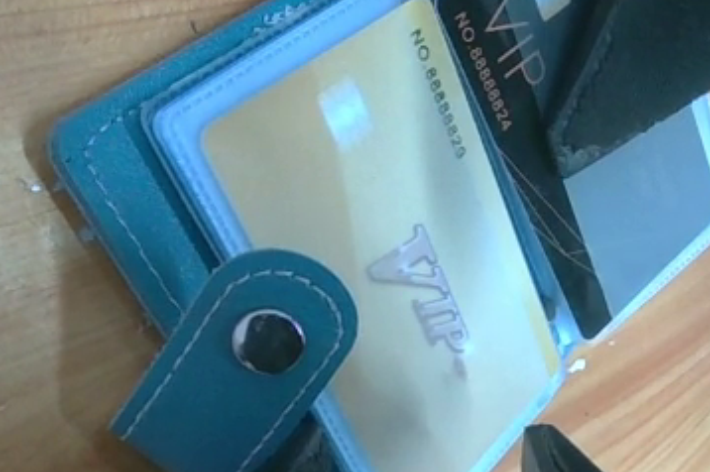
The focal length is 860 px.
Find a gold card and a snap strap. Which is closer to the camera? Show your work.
Gold card: at (371, 264), depth ≈ 15.0 cm
Snap strap: at (240, 367), depth ≈ 12.8 cm
Compare the depths: 12.8 < 15.0
Closer: snap strap
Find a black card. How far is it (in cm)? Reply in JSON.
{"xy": [510, 66], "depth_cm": 16.7}
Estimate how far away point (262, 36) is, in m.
0.14
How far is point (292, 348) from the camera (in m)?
0.13
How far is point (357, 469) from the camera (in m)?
0.15
